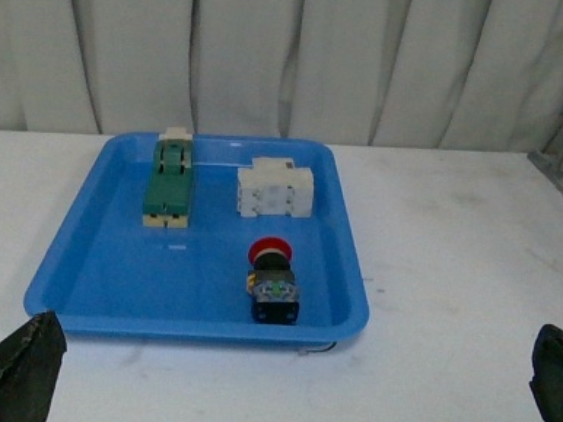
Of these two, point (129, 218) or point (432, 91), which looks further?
point (432, 91)

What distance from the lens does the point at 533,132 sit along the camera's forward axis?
75.2 centimetres

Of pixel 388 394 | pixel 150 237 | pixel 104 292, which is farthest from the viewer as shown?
pixel 150 237

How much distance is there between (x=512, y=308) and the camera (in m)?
0.514

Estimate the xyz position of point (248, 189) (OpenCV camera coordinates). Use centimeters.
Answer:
(-3.3, -2.2, 58.1)

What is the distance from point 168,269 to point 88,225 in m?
0.093

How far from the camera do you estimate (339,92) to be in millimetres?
701

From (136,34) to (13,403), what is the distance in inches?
24.42

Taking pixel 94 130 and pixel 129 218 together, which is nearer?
pixel 129 218

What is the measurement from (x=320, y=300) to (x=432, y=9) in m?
0.353

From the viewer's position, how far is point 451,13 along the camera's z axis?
2.132ft

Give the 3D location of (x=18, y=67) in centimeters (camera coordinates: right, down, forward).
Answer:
(-31.1, -16.9, 66.1)

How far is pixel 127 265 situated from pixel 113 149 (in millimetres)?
184

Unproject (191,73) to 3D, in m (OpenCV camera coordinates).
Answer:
(-0.107, -0.164, 0.687)

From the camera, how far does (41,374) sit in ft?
0.295

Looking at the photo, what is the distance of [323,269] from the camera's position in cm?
53.3

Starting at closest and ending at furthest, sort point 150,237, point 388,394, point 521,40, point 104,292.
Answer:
1. point 388,394
2. point 104,292
3. point 150,237
4. point 521,40

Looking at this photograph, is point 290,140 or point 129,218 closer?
point 129,218

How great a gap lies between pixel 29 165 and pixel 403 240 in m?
0.430

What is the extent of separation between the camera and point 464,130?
0.744 metres

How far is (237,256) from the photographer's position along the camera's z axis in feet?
1.773

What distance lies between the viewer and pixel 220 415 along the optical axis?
0.395m

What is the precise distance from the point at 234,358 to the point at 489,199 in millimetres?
372
